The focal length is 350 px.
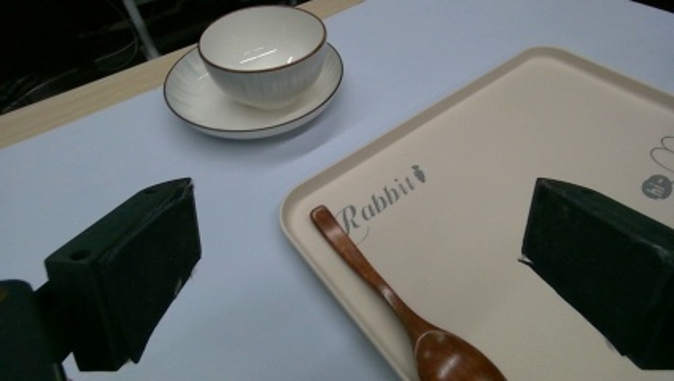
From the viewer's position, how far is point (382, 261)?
24.7 centimetres

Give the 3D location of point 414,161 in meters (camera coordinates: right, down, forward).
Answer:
(0.068, -0.026, 0.306)

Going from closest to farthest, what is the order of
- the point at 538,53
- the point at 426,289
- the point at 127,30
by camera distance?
the point at 426,289 → the point at 538,53 → the point at 127,30

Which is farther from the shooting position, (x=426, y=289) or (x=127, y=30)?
(x=127, y=30)

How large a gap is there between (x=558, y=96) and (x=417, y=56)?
6.24 inches

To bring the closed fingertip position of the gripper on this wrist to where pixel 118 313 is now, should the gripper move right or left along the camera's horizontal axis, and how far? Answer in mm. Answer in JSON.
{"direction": "left", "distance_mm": 49}

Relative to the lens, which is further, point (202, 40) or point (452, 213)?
point (202, 40)

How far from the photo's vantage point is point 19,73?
1554mm

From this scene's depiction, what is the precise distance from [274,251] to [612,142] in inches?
12.59

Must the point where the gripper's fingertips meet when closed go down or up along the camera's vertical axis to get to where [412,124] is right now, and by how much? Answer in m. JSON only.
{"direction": "up", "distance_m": 0.065}

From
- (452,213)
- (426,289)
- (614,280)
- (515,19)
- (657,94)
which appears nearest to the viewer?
(614,280)

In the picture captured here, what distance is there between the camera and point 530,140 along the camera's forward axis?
31.9 centimetres

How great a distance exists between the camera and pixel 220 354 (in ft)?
0.699

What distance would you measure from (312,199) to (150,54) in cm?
166.2

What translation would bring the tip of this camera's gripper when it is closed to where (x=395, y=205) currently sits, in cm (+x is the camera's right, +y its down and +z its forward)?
(3.6, 1.0, 16.5)

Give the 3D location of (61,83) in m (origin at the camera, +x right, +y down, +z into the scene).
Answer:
(-1.249, -0.487, 1.548)

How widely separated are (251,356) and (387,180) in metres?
0.167

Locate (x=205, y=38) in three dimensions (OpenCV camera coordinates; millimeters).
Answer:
(-121, -140, 316)

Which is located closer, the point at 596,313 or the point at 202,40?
the point at 596,313

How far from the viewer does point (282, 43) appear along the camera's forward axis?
35.2cm

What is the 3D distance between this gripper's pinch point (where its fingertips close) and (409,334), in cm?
13.6

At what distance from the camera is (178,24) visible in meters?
1.835

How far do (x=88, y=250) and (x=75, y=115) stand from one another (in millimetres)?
441

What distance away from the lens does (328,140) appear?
0.327 metres

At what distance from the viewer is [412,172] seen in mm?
298

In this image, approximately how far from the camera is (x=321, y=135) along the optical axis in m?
0.332

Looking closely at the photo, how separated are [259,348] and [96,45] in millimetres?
2051
